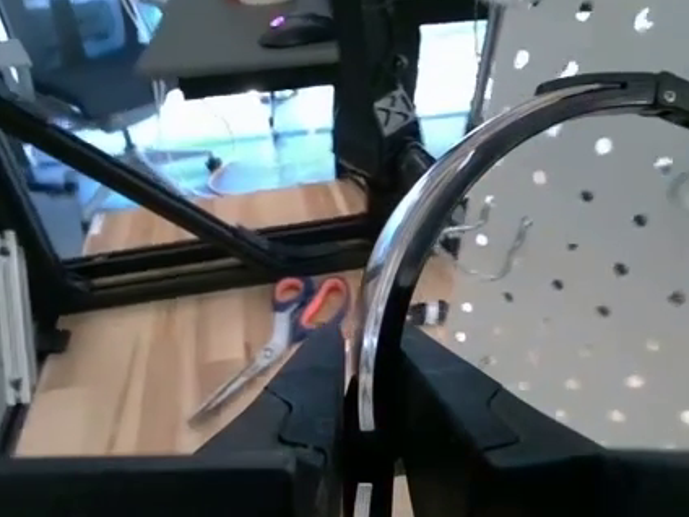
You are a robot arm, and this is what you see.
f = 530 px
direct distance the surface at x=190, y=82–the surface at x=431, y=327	0.528 m
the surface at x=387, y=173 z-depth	0.487 m
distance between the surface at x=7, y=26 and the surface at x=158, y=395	2.205 m
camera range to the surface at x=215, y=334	0.490 m
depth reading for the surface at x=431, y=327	0.485 m
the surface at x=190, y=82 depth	0.765 m
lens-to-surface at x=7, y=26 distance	1.986 m
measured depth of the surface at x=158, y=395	0.437 m
